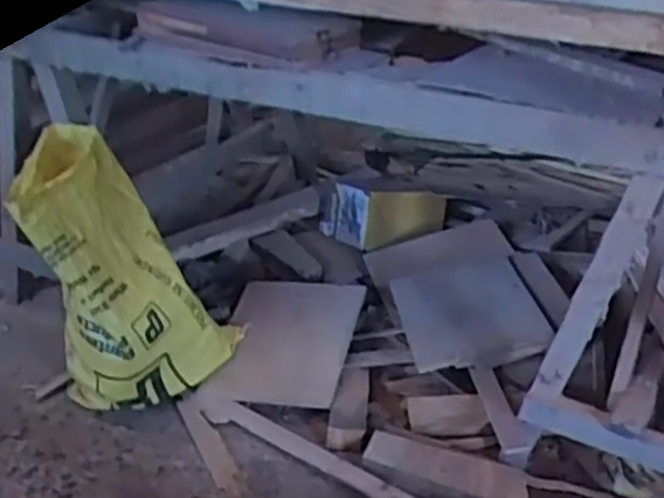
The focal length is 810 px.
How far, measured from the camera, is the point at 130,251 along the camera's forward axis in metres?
1.709

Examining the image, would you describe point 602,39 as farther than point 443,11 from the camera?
No

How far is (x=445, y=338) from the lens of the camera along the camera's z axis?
1716mm

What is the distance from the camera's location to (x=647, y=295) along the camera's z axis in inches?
61.74

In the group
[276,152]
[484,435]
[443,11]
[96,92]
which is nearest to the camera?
[443,11]

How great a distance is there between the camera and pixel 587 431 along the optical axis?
1452mm

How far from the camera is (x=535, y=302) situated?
177.1cm

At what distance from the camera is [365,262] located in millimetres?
2187

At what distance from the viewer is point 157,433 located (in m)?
1.739

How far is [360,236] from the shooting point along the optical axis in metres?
2.231

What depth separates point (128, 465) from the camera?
5.409 ft

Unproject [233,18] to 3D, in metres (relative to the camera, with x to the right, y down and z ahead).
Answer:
(-0.181, -0.424, 1.492)

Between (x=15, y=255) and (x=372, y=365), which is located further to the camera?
(x=15, y=255)

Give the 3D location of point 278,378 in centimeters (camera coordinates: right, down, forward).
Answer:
(-11.9, 28.9, 181.5)

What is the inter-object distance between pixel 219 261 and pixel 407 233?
1.802ft

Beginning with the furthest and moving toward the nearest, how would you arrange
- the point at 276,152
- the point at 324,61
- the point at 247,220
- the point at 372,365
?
1. the point at 276,152
2. the point at 247,220
3. the point at 372,365
4. the point at 324,61

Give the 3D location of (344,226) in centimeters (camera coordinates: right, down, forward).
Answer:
(3.4, -6.3, 224.0)

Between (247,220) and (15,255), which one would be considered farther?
(247,220)

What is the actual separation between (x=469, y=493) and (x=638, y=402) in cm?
35.7

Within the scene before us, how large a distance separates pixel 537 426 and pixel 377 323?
21.46 inches

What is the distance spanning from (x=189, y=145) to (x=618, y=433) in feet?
6.272

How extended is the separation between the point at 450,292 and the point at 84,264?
805 millimetres

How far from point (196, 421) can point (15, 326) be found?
0.671 meters
